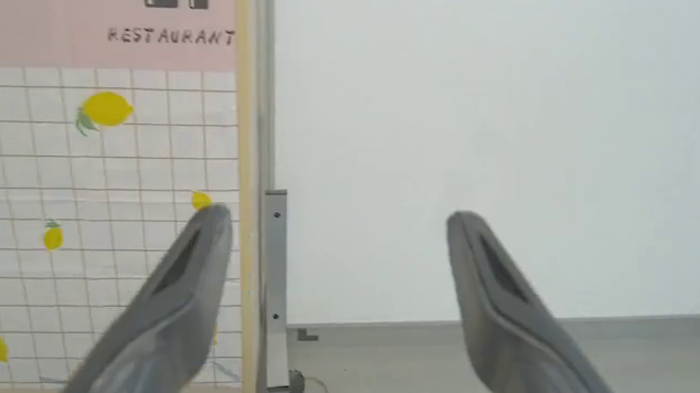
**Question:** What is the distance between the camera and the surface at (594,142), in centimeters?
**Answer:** Estimated at 96.8 cm.

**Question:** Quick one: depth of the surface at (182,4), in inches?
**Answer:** About 26.3 in.

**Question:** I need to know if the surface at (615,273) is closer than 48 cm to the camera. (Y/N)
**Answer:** N

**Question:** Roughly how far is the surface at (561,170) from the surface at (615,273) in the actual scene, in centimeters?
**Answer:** approx 24.8 cm

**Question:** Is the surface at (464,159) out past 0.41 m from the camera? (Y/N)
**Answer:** Y

